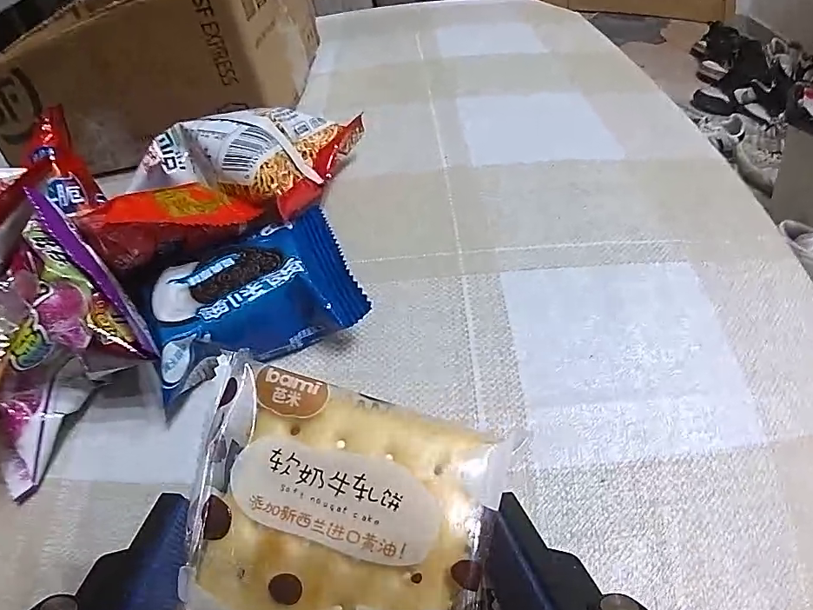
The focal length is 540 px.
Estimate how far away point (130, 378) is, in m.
0.201
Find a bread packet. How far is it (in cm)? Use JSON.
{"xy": [338, 508], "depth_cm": 10.7}
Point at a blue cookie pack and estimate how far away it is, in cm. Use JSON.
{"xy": [270, 293], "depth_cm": 17.6}
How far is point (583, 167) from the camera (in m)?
0.233
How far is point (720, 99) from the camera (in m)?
1.046
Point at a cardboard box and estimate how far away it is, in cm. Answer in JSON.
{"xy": [217, 30], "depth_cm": 23.6}
